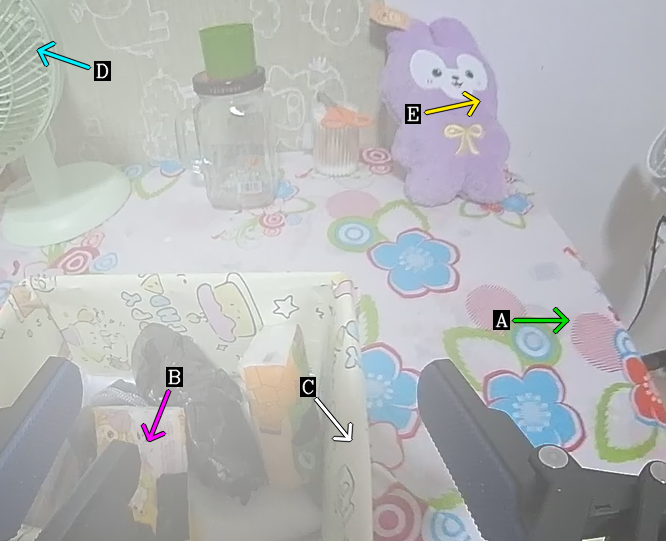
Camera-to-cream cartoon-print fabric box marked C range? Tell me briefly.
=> It's roughly 6.3 inches from the lens.
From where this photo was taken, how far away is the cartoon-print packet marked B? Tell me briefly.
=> The cartoon-print packet marked B sits about 6.5 inches away.
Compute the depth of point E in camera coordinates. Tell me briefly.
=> Approximately 16.8 inches.
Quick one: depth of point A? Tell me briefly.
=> It's 13.0 inches away.
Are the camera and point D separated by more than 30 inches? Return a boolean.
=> false
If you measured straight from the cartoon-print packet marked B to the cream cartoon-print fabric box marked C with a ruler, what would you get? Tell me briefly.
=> About 3.3 inches.
